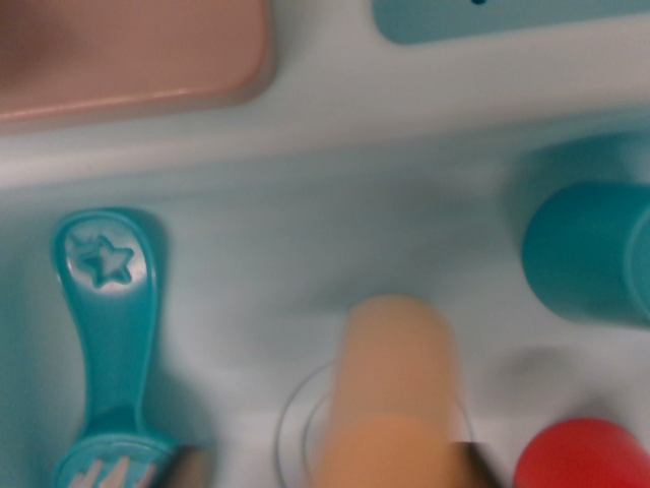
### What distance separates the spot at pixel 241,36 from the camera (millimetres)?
104mm

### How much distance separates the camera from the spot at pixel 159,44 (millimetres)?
104mm

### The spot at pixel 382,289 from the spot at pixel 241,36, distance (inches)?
3.7in

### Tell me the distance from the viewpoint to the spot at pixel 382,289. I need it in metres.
0.181m

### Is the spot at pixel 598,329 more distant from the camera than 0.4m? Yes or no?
no

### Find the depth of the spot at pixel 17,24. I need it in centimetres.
10.3cm

